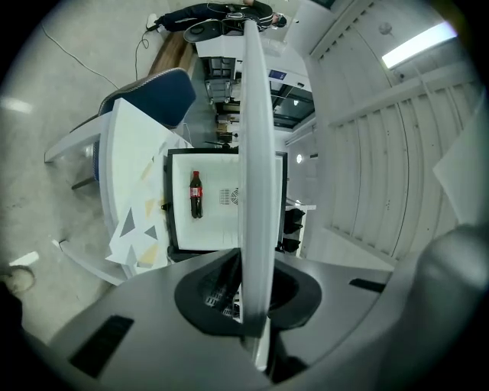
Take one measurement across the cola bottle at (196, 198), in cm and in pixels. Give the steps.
Real span ≈ 23.6 cm
Opposite edges: (196, 171), (196, 218)
Span in the image = 218 - 171 = 47 px
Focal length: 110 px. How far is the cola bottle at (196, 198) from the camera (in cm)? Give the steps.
Depth = focal length · real span / span in the image = 110 · 23.6 / 47 = 55.2 cm
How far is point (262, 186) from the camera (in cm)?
6.2
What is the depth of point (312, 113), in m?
3.851
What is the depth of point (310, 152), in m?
4.284
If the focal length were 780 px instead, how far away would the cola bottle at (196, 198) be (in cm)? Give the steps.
Depth = focal length · real span / span in the image = 780 · 23.6 / 47 = 391.7 cm
